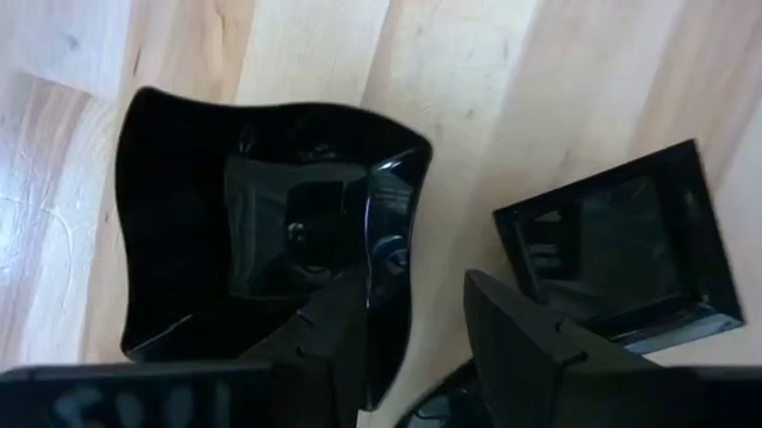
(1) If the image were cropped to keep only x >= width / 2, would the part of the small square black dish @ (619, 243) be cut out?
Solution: No.
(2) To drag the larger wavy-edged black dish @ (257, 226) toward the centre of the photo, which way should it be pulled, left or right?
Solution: Right.
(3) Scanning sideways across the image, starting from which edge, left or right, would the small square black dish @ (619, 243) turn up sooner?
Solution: Right.
